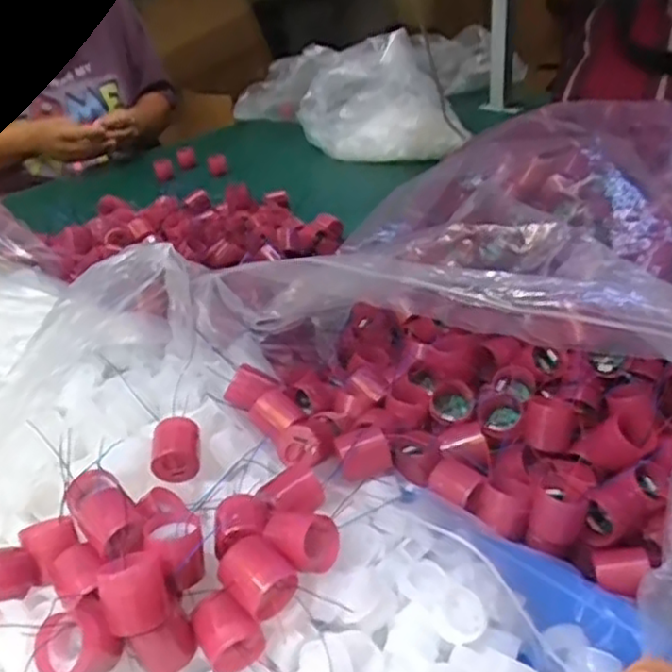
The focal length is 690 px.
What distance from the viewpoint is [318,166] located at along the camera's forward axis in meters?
1.15

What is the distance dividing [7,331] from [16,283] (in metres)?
0.06

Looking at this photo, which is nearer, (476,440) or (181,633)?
(181,633)

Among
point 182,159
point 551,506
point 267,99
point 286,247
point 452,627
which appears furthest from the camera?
point 267,99

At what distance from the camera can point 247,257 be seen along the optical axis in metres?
0.74

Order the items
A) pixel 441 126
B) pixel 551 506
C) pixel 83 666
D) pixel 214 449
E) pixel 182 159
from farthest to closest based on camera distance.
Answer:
pixel 182 159, pixel 441 126, pixel 214 449, pixel 551 506, pixel 83 666

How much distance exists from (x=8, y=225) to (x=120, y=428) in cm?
41.4

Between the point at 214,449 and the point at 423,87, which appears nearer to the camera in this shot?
the point at 214,449

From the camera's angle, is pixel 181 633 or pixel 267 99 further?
pixel 267 99

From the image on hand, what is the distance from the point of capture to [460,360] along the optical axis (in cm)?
50.1

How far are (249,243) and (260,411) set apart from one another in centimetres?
34.2

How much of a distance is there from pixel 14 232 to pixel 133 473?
452 mm

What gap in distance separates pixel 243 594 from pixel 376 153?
0.86m

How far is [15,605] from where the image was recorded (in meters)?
0.34

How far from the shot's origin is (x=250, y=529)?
14.25 inches

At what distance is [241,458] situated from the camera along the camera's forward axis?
0.44m

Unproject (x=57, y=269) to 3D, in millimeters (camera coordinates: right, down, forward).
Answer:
(-294, -70, 731)

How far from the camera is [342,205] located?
1167mm

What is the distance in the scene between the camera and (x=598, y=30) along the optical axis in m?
1.00

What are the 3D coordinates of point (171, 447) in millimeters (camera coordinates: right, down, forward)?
(-98, 66, 411)

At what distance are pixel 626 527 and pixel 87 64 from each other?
3.874 feet

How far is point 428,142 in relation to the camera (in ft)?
3.33

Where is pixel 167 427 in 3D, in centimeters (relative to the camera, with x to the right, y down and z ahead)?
(-10.3, 5.6, 42.5)
